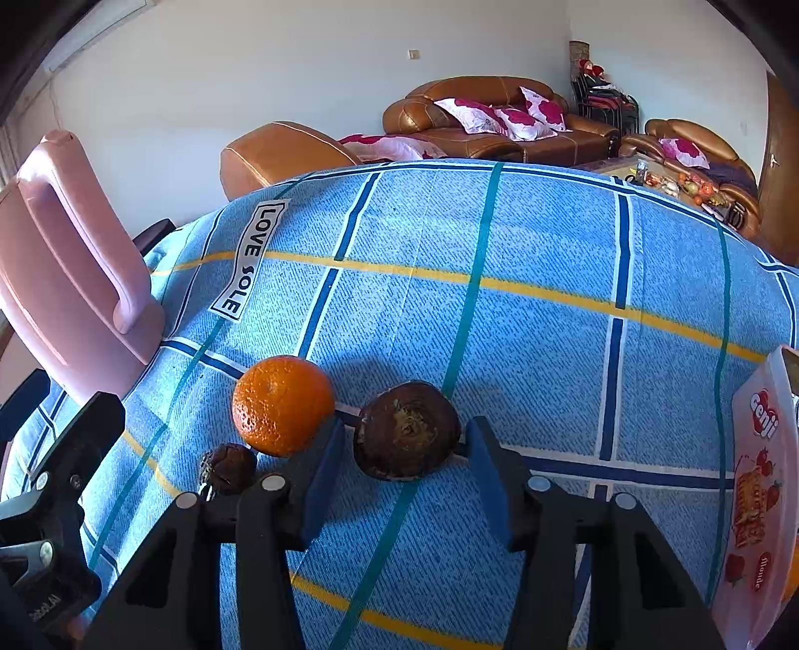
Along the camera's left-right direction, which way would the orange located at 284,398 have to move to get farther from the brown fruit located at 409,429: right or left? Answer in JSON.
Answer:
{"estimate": "left"}
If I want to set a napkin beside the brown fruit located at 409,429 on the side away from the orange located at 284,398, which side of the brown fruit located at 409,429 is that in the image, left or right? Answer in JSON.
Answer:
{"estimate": "right"}
